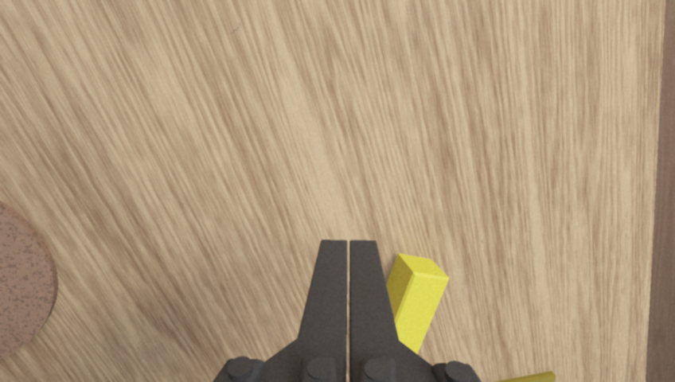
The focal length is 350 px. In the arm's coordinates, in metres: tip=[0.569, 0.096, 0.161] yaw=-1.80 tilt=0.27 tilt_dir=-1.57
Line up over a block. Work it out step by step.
Block: at (415, 296)
Spot straight below the gripper: (315, 204)
Error right in the picture ≈ 0.048 m
Error up in the picture ≈ -0.048 m
Picture right, in the arm's axes = (cos(yaw), sin(yaw)) = (cos(-1.80), sin(-1.80)) = (-0.227, -0.974)
Picture up, in the arm's axes = (-sin(yaw), cos(yaw)) = (0.974, -0.227)
Move = error right * picture right + error up * picture up = 0.048 * (-0.227, -0.974) + (-0.048) * (0.974, -0.227) = (-0.058, -0.036) m
Goal = tip + move = (0.569, 0.096) + (-0.058, -0.036) = (0.511, 0.060) m
Length of the move = sqrt((-0.058)^2 + (-0.036)^2) = 0.068 m
Lined up already (within 0.02 m)? 0.068 >= 0.02, so no
